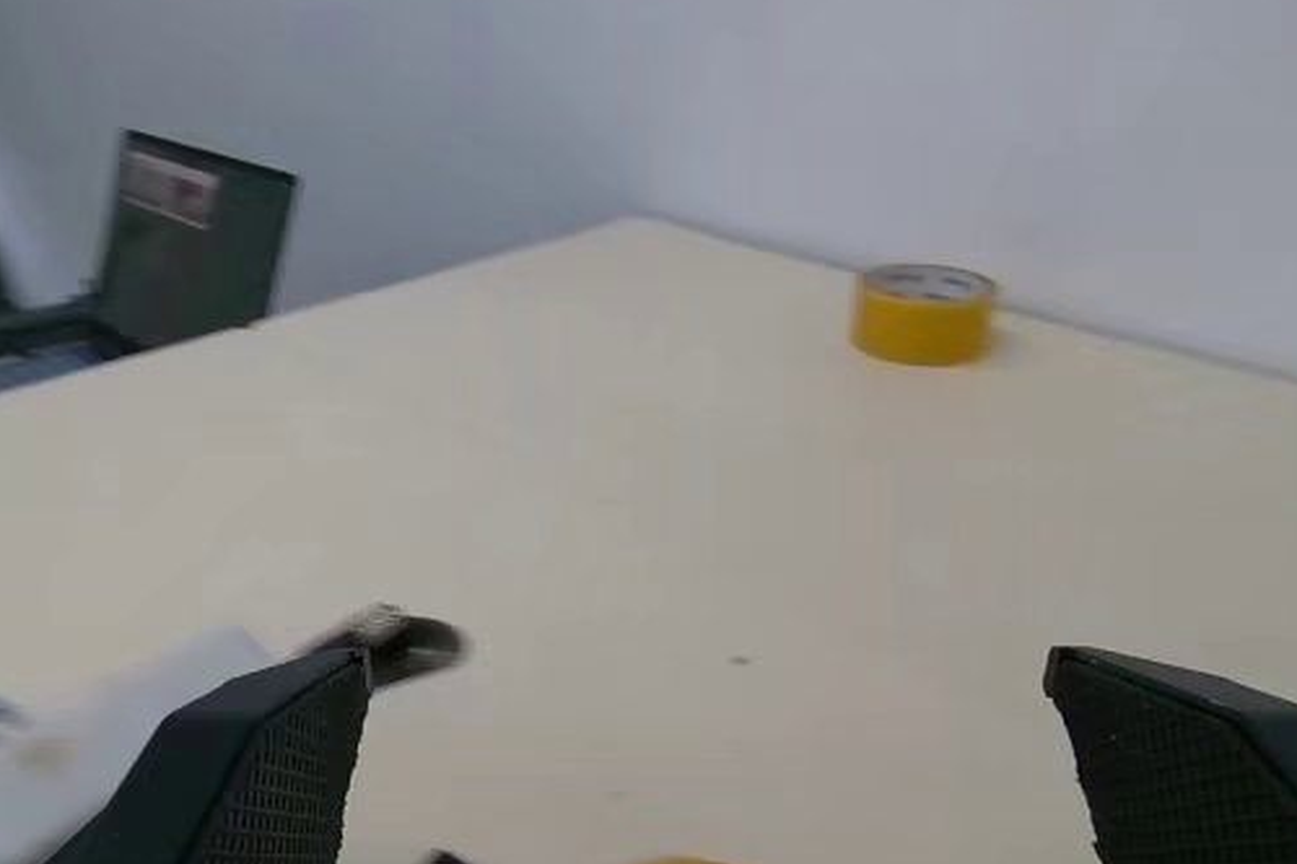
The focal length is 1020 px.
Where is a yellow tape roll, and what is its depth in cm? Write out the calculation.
Location: (919, 312)
Edges: (857, 315), (989, 315)
Size in pixels = 989 − 857 = 132 px
True size ≈ 7.3 cm
Depth = focal length × true size / size in pixels = 1020 × 7.3 / 132 = 56.4 cm
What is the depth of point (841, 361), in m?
0.594
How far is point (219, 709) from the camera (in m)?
0.079
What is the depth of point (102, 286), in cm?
91.2
